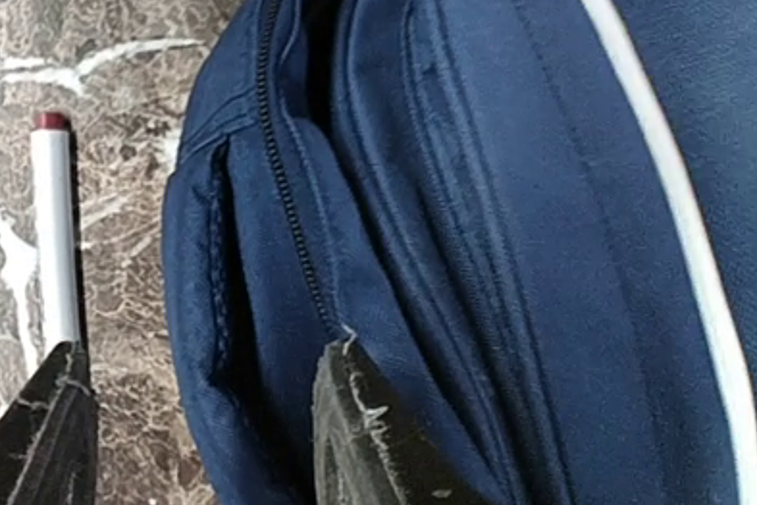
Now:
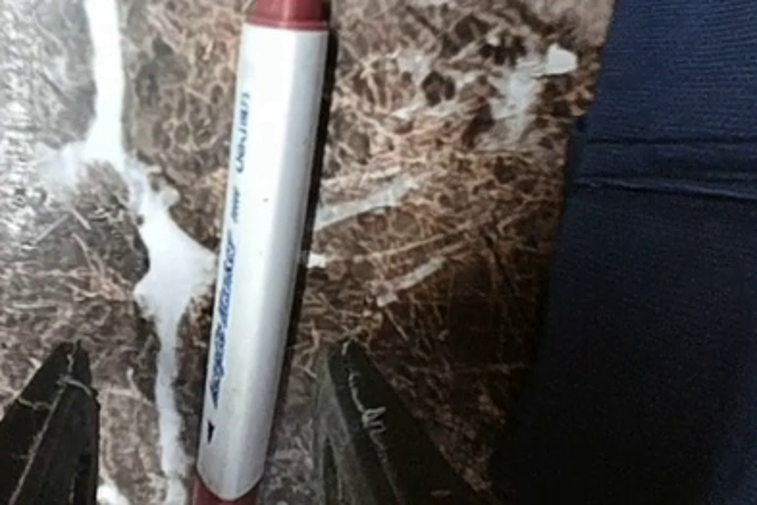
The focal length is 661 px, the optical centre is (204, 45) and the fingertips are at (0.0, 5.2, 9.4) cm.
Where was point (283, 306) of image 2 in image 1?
[70, 271]
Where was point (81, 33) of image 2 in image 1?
out of view
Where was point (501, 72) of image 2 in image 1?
[159, 139]
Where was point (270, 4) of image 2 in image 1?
[38, 122]
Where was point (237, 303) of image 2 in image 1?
[47, 272]
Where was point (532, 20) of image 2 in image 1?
[170, 112]
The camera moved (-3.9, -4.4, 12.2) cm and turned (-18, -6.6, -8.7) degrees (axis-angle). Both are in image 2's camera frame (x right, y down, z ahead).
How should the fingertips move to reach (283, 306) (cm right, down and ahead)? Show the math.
Same point in image 1: (70, 271)
Lens distortion: noticeable, but triangulation still works here
With the camera's turn undone = (70, 271) rotated by (18, 6.6, 8.7) degrees = (138, 38)
Parallax in y = 38 - 306 = -268 px
Pixels from centre = 38 - 45 = -7 px
Depth = (focal length · move down - pixels from centre · move ahead) / parallax = (661 · (-4.4) - (-7) · 12.2) / (-268) = (-2908.4 - (-85.4)) / (-268) = -2823 / (-268) = 10.5 cm
Right of the camera ≈ 1.3 cm
Down from the camera ≈ 4.4 cm
From the fingertips = (right, down, depth) - fingertips = (1.3, 4.4, 10.5) - (0.0, 5.2, 9.4) = (1.3, -0.8, 1.1) cm
Between the fingers? maybe
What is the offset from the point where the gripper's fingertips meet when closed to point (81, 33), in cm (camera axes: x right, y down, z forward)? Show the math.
Same point in image 1: out of view, so can't triangulate
Depth ≈ 10.8 cm
Right of the camera = (x - centre x) · depth / focal length = (81 - 204) · 10.8 / 661 = -2.0 cm
Down from the camera = (y - centre y) · depth / focal length = (33 - 45) · 10.8 / 661 = -0.2 cm
From the fingertips = (right, down, depth) - fingertips = (-2.0, -0.2, 10.8) - (0.0, 5.2, 9.4) = (-2.0, -5.4, 1.4) cm
Between the fingers? no
